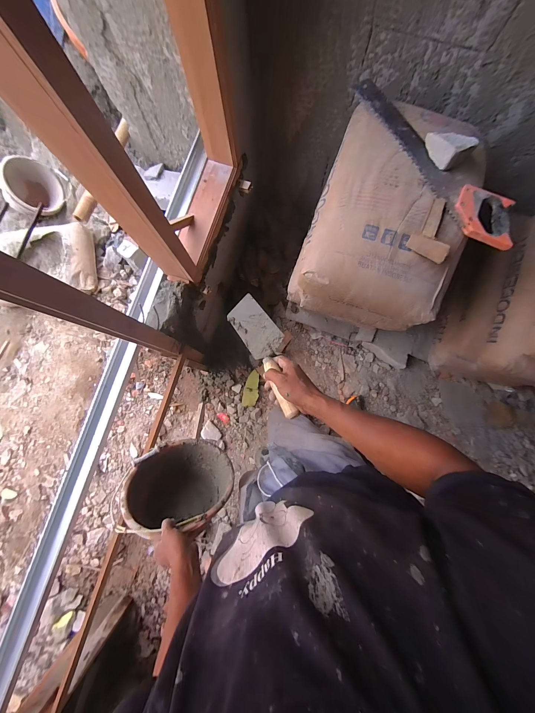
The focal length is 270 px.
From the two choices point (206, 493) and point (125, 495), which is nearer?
point (125, 495)

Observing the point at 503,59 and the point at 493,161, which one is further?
the point at 493,161

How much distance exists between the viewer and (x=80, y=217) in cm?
121.3

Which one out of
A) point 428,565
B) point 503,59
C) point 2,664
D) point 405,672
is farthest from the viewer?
point 2,664

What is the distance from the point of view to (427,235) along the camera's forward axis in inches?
24.60

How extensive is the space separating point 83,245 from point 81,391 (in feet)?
2.62

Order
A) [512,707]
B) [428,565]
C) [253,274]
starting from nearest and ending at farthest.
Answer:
1. [512,707]
2. [428,565]
3. [253,274]

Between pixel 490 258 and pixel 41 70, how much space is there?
1.24 m

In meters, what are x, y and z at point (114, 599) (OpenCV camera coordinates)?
(-0.708, 1.129, 1.238)

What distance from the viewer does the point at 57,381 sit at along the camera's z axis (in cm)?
144.7

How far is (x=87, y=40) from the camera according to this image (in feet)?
2.98

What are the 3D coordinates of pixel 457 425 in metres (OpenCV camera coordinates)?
(0.993, 0.361, 1.390)

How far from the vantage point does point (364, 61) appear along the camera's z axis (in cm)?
74.1

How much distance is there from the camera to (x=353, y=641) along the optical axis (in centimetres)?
16.3

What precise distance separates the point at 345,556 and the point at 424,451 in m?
0.23

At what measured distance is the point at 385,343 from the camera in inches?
51.23

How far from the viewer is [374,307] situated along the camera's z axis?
28.48 inches

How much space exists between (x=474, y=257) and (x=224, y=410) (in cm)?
127.3

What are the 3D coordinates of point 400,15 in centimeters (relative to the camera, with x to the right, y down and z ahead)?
(31.5, -81.1, 63.3)

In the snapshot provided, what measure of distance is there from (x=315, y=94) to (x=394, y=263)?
67.5 cm

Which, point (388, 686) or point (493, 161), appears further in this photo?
point (493, 161)

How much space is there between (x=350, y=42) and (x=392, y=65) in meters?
0.13

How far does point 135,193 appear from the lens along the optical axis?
501mm
